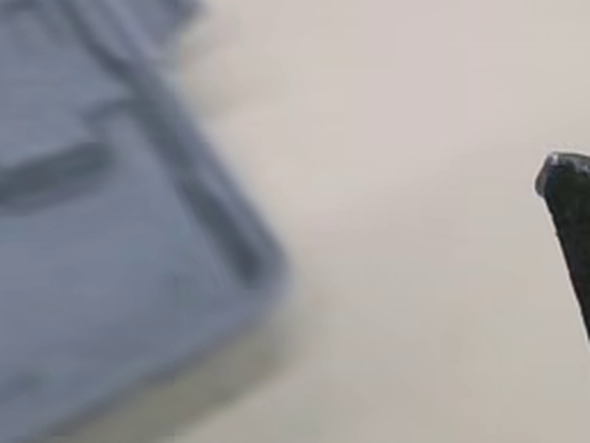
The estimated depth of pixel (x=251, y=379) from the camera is 9.1 in.
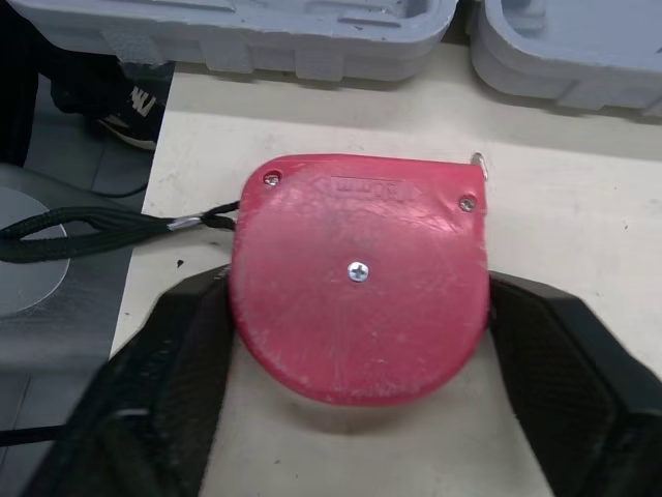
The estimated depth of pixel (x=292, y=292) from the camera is 3.3 in.
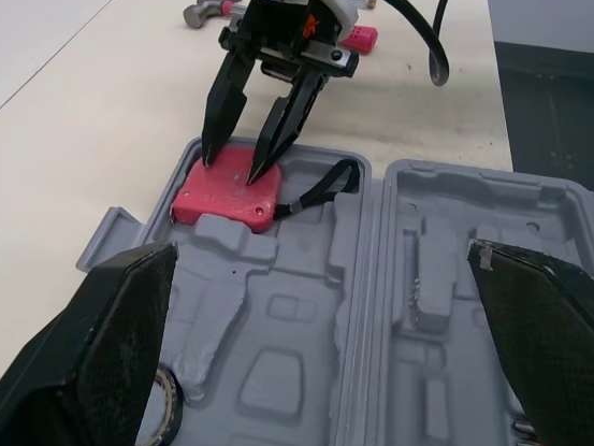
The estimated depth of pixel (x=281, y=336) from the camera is 8.3 in.
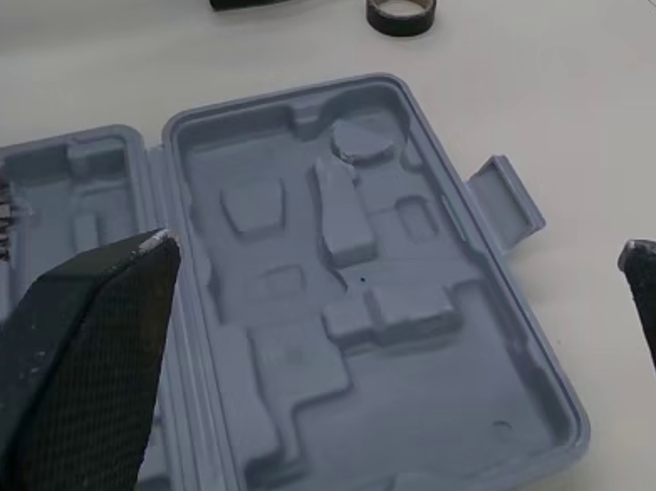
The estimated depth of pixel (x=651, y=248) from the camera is 3.7 in.
